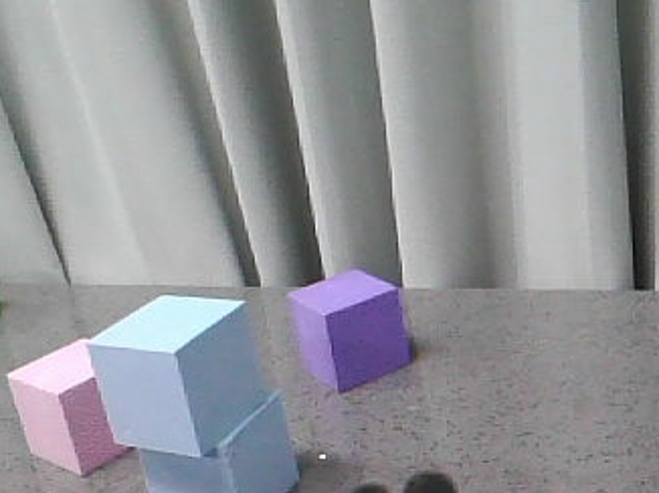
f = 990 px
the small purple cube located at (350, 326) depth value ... 27 inches
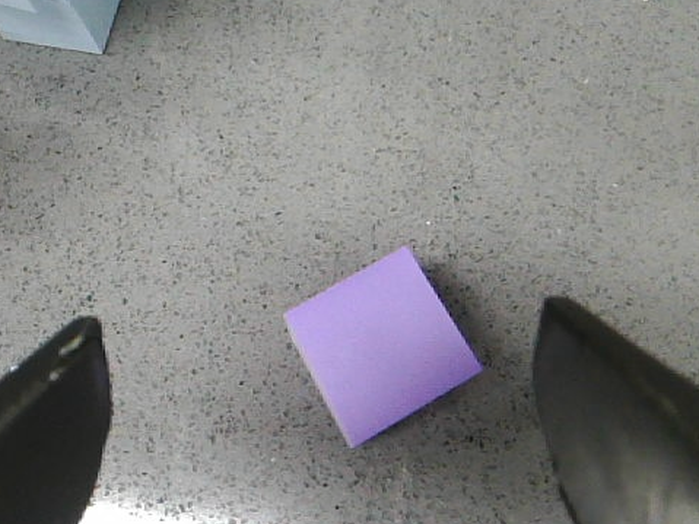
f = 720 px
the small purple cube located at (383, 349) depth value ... 12 inches
